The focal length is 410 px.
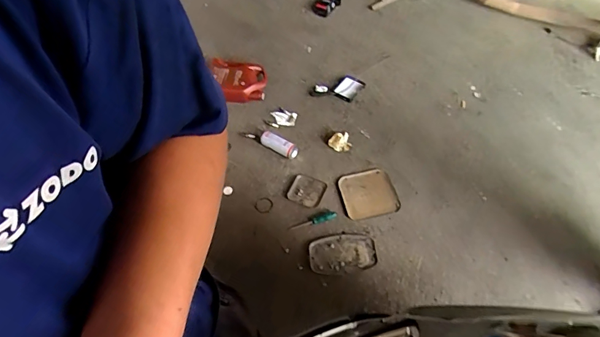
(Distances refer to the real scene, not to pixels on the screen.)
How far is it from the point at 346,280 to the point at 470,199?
601mm

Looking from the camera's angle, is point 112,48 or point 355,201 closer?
point 112,48

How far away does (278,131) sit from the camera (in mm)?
1865

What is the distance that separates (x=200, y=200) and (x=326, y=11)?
2.065m

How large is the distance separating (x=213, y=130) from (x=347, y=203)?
51.68 inches

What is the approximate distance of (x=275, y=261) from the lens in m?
1.565

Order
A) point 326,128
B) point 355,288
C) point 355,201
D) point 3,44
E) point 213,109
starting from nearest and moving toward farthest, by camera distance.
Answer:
point 3,44
point 213,109
point 355,288
point 355,201
point 326,128

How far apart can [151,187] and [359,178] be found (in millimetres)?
1414

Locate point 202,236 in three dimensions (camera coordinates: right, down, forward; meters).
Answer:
(-0.074, 0.052, 0.313)

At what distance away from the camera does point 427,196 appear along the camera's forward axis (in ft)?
5.361

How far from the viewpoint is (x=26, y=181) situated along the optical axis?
209mm

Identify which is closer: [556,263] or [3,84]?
[3,84]

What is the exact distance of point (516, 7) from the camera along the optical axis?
198.0 centimetres

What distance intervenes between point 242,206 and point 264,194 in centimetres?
10.0

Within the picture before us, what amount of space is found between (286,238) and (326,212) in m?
0.181

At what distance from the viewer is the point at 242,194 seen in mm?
1715

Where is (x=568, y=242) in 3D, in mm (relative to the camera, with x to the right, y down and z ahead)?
(973, 270, 1490)

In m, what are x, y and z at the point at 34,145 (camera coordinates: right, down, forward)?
(-0.133, -0.012, 0.206)

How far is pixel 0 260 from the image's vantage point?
0.207 meters

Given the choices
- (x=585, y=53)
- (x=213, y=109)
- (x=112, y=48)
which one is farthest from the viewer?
(x=585, y=53)

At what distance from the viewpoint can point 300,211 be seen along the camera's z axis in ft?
5.358

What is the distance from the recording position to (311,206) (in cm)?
162.2

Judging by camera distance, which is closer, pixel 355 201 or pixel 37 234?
pixel 37 234
